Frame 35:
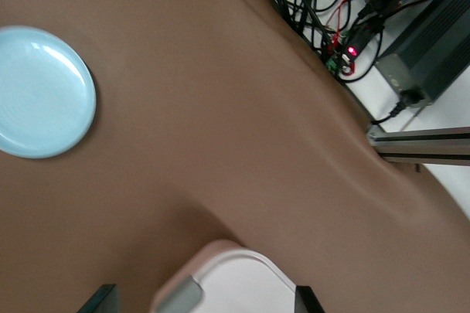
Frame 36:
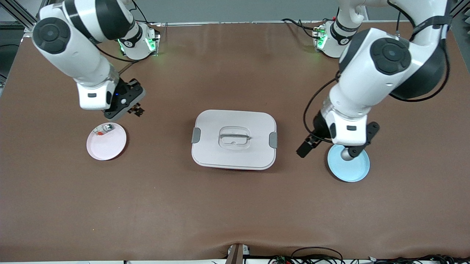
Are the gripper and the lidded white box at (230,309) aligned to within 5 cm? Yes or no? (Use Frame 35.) No.
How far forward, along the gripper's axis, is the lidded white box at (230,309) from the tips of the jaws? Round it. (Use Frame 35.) 22 cm or so.
